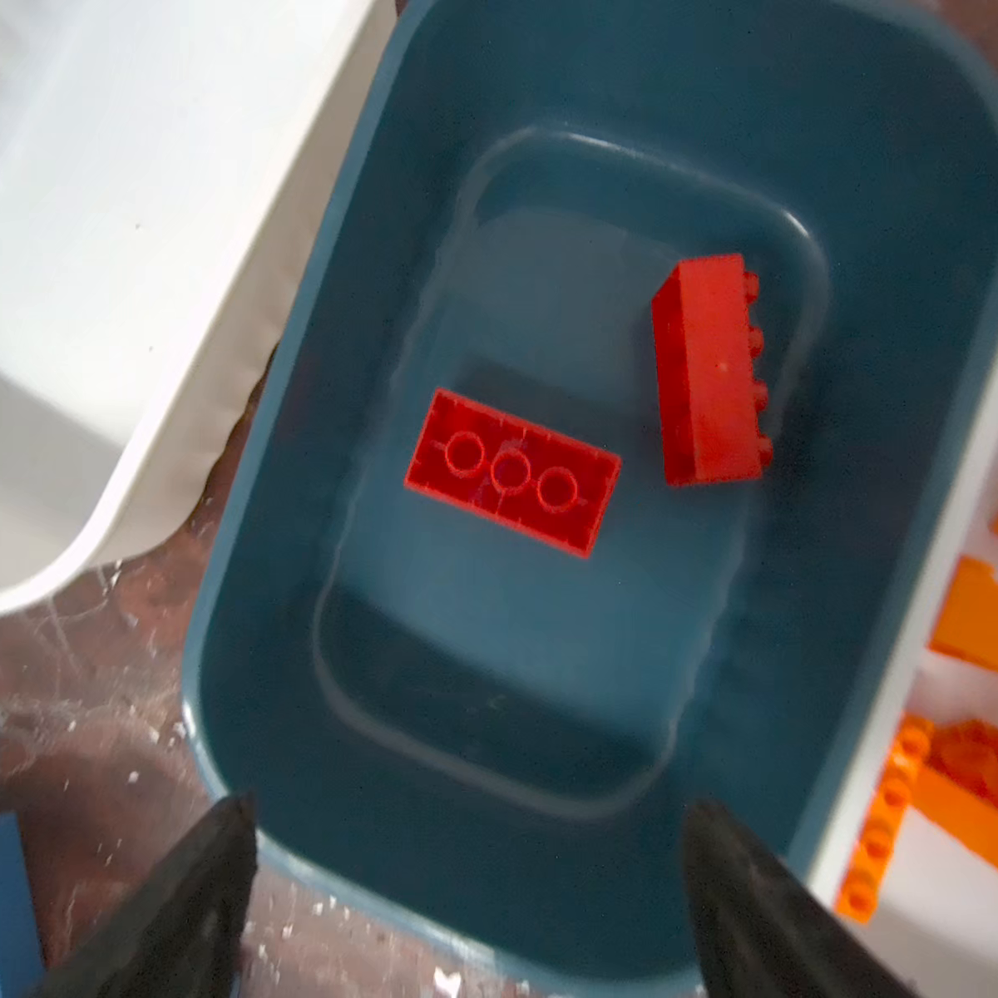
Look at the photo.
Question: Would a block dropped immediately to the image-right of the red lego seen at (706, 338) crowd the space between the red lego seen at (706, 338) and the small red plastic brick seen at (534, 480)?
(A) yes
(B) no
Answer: B

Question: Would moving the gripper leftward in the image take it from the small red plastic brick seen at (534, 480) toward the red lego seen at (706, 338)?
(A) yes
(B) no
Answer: B

